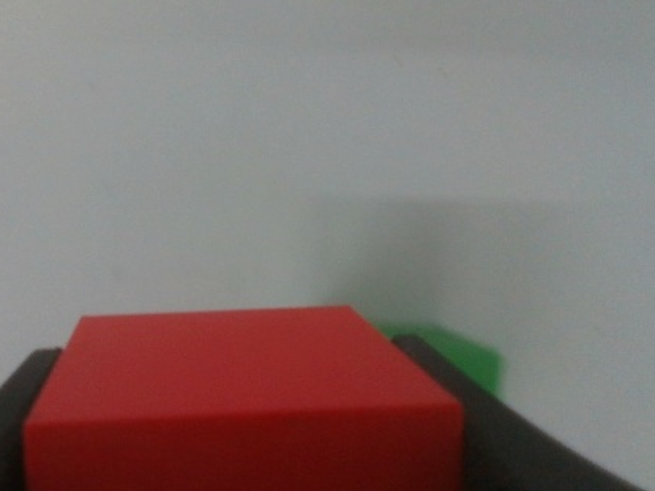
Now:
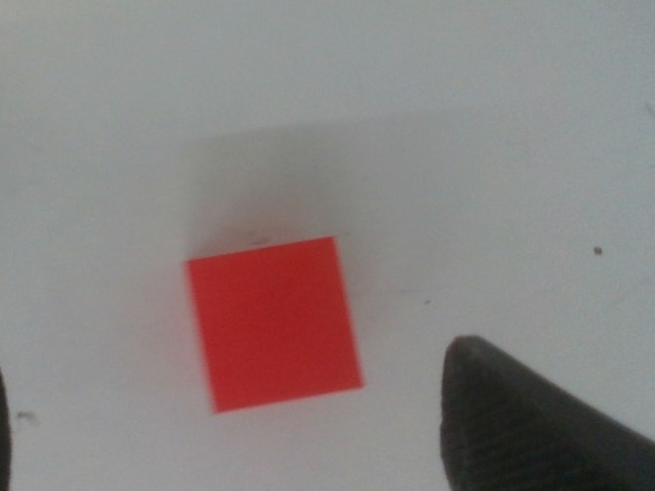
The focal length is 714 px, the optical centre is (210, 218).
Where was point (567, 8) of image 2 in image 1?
out of view
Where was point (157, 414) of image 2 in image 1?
out of view
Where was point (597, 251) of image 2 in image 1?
out of view
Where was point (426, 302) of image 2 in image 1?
out of view
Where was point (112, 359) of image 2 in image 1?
out of view
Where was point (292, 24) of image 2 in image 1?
out of view
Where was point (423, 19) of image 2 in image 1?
out of view
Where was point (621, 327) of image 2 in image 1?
out of view
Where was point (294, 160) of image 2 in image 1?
out of view
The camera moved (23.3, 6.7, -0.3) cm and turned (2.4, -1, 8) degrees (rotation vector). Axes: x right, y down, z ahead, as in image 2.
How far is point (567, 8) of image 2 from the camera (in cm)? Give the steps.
Match in image 1: out of view, so can't triangulate
Depth by eye: about 29.2 cm
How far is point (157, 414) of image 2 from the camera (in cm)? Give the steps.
Match in image 1: out of view, so can't triangulate
Depth by eye: about 27.0 cm
